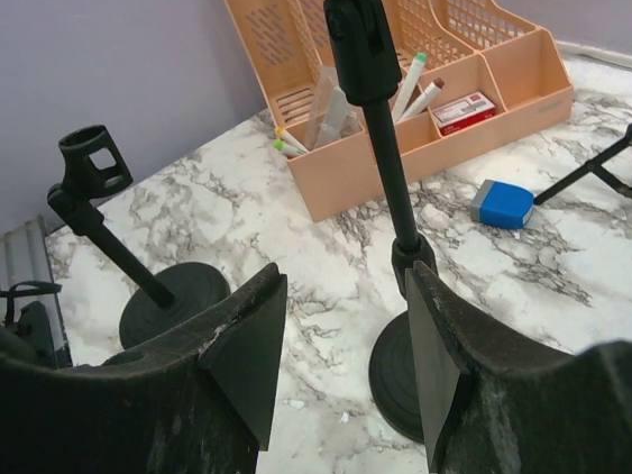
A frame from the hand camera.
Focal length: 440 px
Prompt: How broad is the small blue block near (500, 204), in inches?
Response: Roughly 2 in.

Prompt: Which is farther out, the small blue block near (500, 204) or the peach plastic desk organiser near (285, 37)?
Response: That's the peach plastic desk organiser.

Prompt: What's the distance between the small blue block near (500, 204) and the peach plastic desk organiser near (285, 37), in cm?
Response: Around 44 cm, point to point.

